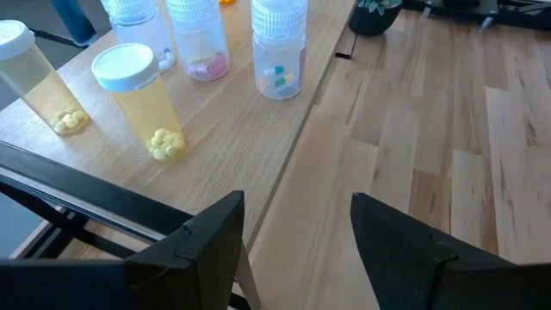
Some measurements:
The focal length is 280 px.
Forward gap along the gripper's pointing direction between gripper tips and the white-capped yellow bottle seen at <29, 74>? Use a full sentence.
Depth-wise, along the approach, the white-capped yellow bottle seen at <29, 74> lies in front of the fingers by 5.4 centimeters.
Before approaching the yellow pill bottle seen at <125, 65>, how far must I move horizontally and vertically to be lined up? Use a full sentence.
To center the yellow pill bottle seen at <125, 65> on the tool axis, the gripper moves 7.5 centimeters to the left and 5.2 centimeters up.
hmm, the white-capped yellow bottle seen at <29, 74>... left of my hand or right? Use a full sentence.
To bring the tool in line with the white-capped yellow bottle seen at <29, 74>, nudge it left.
Compute the depth of the yellow pill bottle seen at <125, 65> in camera coordinates. Use a full sentence.
Measured from the camera, the yellow pill bottle seen at <125, 65> is 11.8 centimeters away.
Self-check: in my camera frame, up or down to aim at the white-capped yellow bottle seen at <29, 74>? Use a full sentence.
In the camera picture, the vertical way to aim at the white-capped yellow bottle seen at <29, 74> is up.
